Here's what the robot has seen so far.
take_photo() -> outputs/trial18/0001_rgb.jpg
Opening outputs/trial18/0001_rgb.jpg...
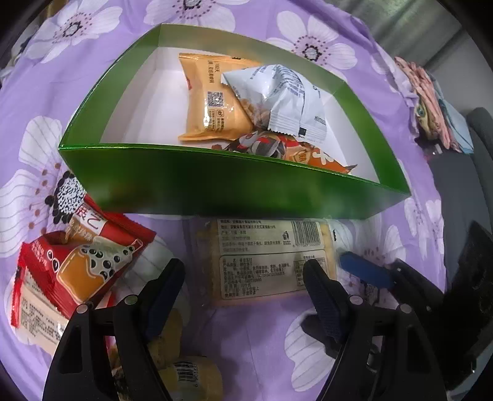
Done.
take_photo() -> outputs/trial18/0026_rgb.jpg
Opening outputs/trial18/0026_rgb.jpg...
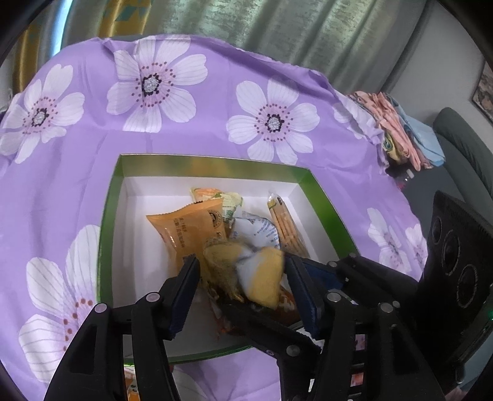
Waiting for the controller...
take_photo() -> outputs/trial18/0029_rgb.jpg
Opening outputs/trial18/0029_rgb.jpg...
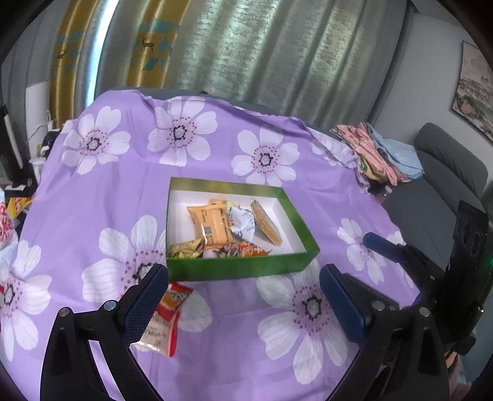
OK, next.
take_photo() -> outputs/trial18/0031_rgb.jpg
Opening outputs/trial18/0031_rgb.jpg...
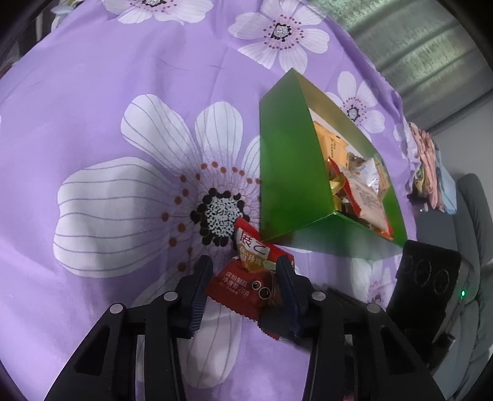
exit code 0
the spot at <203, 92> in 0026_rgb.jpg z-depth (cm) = 33.8
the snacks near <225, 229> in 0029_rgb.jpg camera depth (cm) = 34.8
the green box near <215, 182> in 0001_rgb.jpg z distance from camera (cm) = 8.8
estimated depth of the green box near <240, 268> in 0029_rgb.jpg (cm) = 28.8
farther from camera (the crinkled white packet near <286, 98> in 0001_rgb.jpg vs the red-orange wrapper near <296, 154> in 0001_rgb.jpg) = red-orange wrapper
